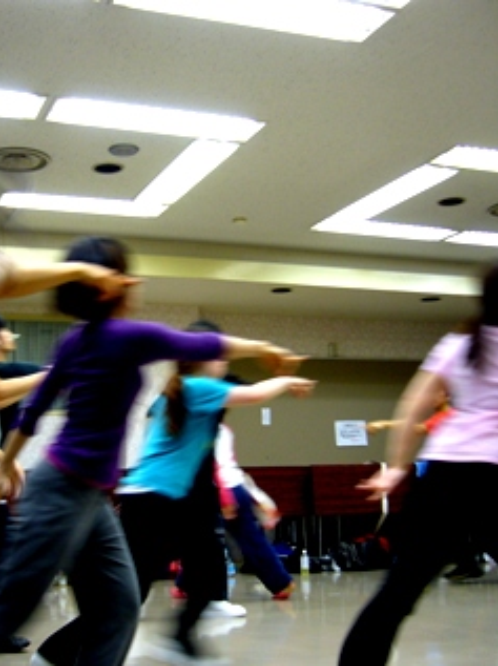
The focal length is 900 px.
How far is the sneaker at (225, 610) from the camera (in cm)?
501.1
